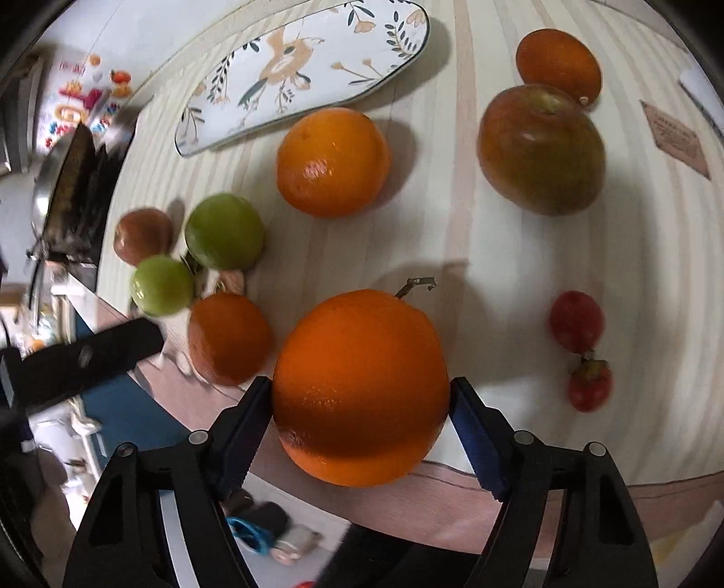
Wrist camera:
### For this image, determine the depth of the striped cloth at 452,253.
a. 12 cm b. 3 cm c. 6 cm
a.

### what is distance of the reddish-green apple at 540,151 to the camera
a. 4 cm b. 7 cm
b.

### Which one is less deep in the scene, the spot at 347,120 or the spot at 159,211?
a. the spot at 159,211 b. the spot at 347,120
b.

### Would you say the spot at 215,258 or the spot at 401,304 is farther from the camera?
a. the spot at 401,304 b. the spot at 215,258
b.

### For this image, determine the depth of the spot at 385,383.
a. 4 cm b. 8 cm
b.

